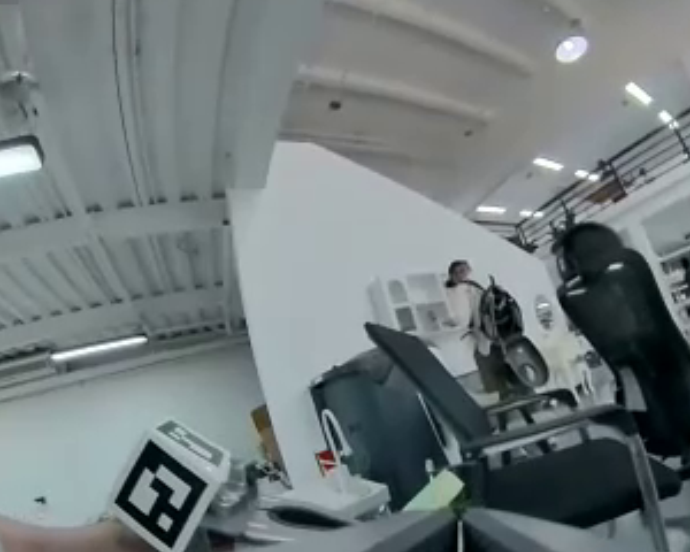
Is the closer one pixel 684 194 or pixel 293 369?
pixel 293 369

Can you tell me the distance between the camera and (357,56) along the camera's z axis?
5.562 m

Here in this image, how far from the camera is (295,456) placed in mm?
1917

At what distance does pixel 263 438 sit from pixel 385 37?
584.1 cm

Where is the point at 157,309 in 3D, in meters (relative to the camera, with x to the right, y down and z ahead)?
(-2.196, 0.327, 4.111)

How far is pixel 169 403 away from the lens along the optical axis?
4.301 m

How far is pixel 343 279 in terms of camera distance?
3.119 metres

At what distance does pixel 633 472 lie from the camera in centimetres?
50.2

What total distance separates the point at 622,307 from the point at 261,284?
6.537ft

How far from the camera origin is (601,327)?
2.962 ft

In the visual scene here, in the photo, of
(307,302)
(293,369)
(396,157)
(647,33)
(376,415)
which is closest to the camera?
(376,415)

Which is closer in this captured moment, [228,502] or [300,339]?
[228,502]

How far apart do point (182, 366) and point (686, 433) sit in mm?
5035

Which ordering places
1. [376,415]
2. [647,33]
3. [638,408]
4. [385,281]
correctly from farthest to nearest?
[647,33] → [385,281] → [376,415] → [638,408]

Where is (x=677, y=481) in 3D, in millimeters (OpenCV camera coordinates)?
(654, 418, 403)

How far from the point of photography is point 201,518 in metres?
0.193

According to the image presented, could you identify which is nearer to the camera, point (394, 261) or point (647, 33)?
point (394, 261)

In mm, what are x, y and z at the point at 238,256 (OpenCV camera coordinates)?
(-660, -126, 2250)

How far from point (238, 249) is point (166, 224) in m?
0.816

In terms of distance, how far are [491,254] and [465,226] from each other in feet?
1.534

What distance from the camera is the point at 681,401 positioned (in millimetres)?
629

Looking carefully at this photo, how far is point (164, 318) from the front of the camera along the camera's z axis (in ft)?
14.549

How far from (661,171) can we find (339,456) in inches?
253.01
